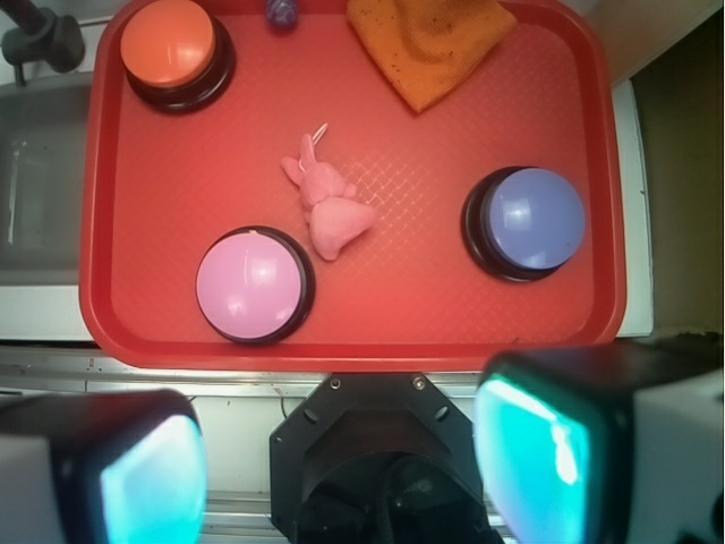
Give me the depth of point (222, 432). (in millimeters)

Point (222, 432) sits about 279 millimeters away.

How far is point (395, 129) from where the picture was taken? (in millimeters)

It's about 293 millimeters away.

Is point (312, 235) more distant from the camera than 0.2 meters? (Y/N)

Y.

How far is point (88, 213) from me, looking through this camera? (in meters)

Approximately 0.269 meters.

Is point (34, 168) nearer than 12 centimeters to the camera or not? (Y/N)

N.

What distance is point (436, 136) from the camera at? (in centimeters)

It's roughly 29.4 centimeters from the lens.

